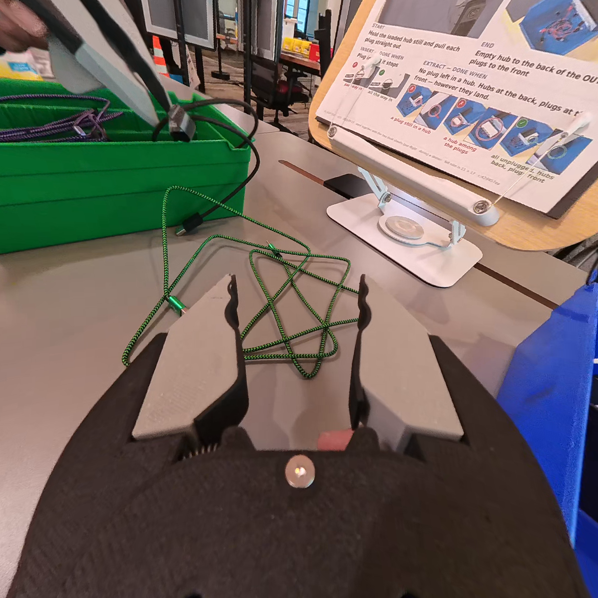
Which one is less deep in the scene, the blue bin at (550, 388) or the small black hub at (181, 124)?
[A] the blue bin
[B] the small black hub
A

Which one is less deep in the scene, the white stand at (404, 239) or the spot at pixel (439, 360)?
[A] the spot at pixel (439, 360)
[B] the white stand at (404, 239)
A

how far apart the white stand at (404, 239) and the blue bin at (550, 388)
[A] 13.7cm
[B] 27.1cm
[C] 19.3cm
B

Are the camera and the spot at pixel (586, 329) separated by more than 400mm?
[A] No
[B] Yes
A

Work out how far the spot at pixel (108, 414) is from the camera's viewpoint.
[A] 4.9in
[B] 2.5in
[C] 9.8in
B

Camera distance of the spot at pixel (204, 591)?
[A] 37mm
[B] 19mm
A

